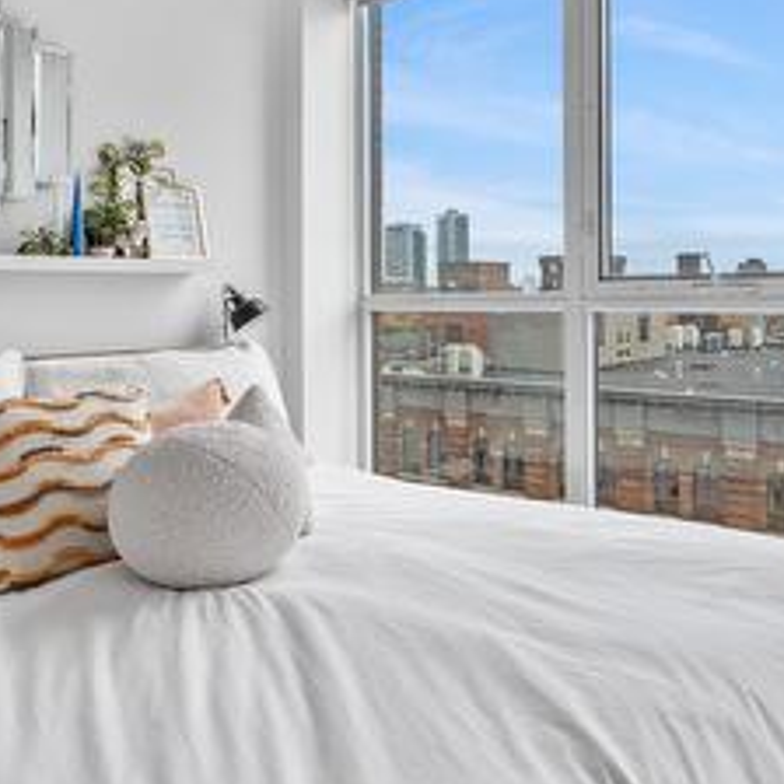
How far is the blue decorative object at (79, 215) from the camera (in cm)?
250.0
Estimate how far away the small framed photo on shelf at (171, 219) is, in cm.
280.5
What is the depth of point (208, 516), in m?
1.429
